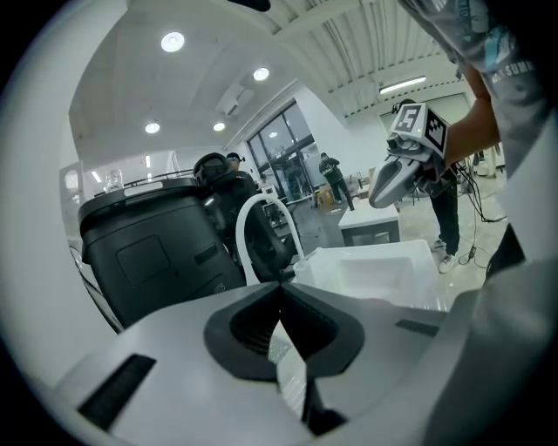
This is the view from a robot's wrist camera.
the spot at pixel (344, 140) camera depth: 349 centimetres
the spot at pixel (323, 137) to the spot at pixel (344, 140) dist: 70 centimetres
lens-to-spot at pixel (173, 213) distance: 40 centimetres
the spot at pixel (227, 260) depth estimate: 57 centimetres
